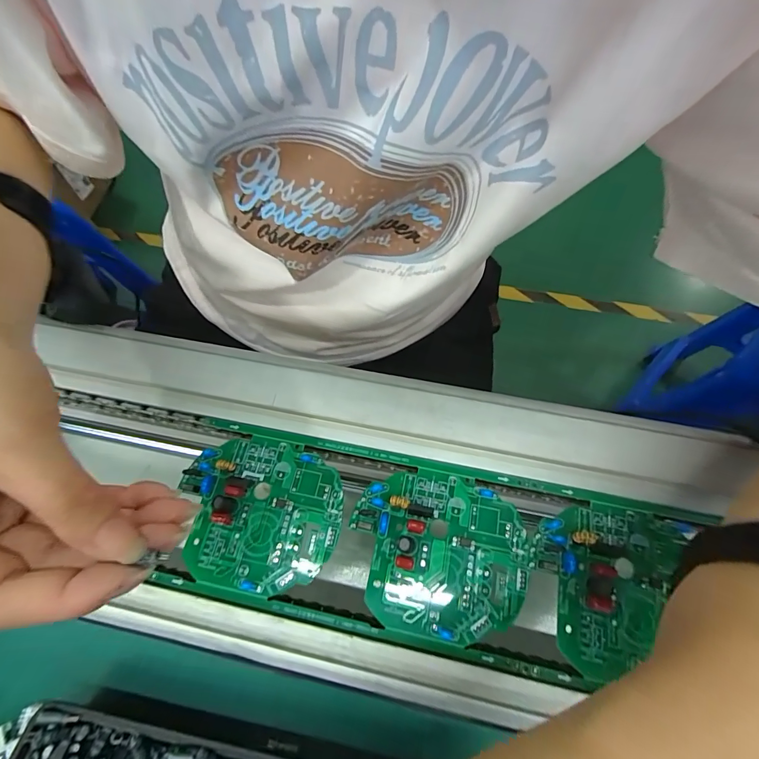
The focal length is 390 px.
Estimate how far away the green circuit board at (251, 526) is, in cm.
22.5
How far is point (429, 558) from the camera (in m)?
0.208
